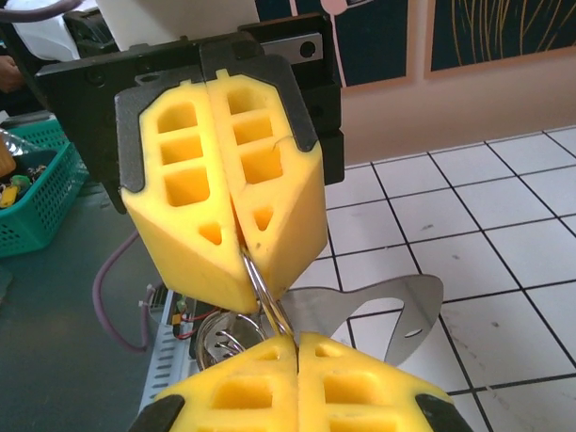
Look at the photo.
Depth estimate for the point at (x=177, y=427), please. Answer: ~5.6 cm
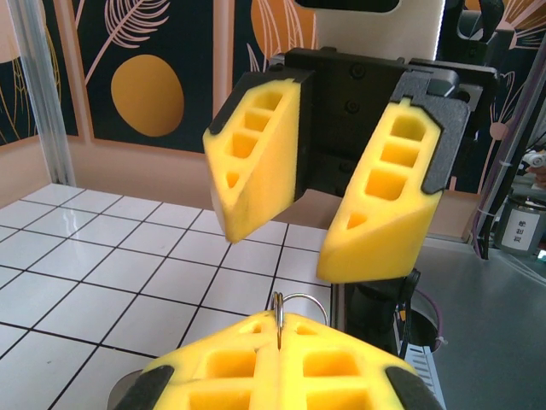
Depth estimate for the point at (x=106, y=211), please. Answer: ~73.5 cm
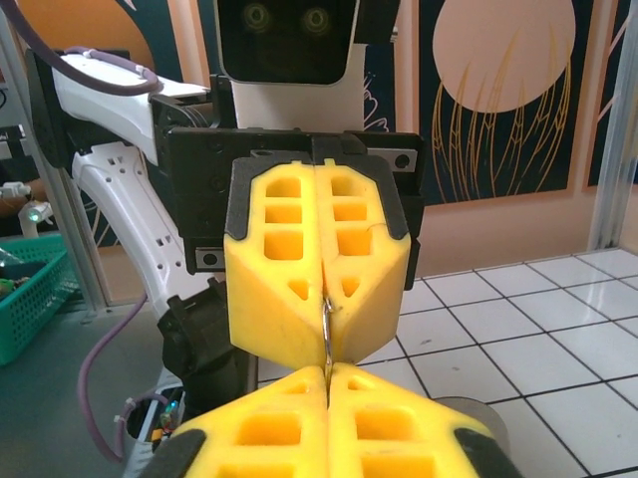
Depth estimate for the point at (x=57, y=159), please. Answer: ~40.9 cm
